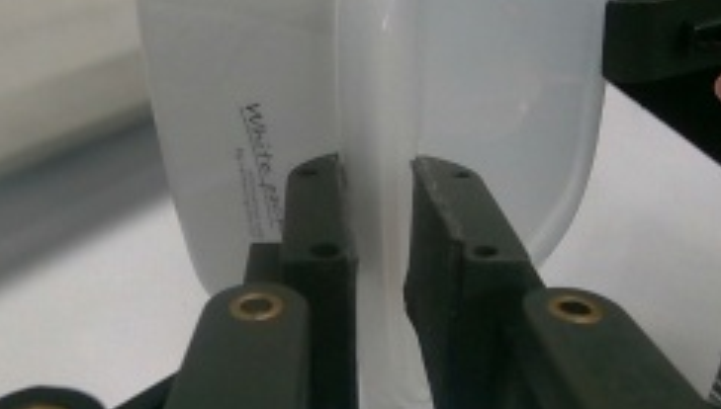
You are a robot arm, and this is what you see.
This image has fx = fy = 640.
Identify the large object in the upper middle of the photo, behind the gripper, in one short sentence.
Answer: It is a translucent white plastic item, apparently a container, with printed text on it.
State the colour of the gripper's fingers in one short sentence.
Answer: The gripper's fingers are black.
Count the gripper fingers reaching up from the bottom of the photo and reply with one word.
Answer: Two
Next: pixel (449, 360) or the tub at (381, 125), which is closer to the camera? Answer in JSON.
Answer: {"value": "pixel (449, 360)"}
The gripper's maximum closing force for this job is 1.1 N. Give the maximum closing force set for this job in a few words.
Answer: 1.1 N
